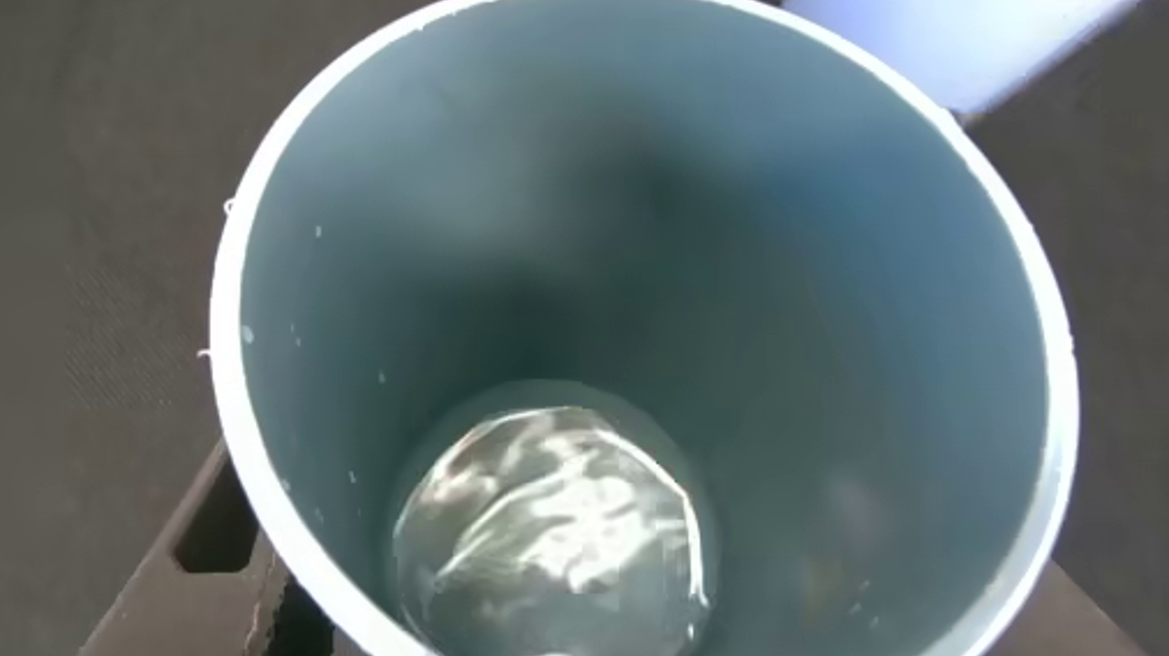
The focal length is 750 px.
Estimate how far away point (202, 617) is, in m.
0.075
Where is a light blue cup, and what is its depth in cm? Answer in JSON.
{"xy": [809, 220], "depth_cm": 9.0}
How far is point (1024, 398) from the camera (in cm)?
6.5
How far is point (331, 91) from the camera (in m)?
0.071
